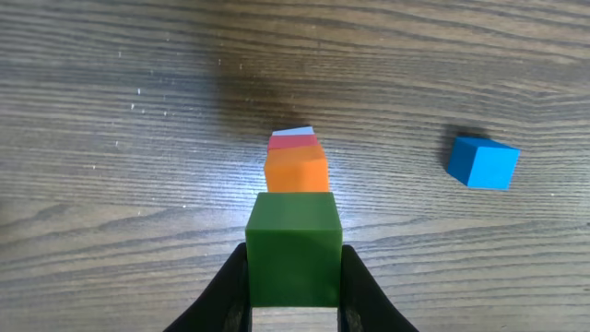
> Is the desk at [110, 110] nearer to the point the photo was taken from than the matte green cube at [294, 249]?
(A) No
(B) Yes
A
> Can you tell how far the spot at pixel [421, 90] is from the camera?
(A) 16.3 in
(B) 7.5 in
B
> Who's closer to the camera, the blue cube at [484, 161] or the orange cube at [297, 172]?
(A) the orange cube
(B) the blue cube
A
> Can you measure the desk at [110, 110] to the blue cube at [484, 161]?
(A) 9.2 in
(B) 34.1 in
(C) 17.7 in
A
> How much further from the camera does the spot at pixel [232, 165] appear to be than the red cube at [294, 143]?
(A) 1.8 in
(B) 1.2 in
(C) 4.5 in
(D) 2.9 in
A
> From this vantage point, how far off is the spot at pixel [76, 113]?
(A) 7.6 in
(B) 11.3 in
A
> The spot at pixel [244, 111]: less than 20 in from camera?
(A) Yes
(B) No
A
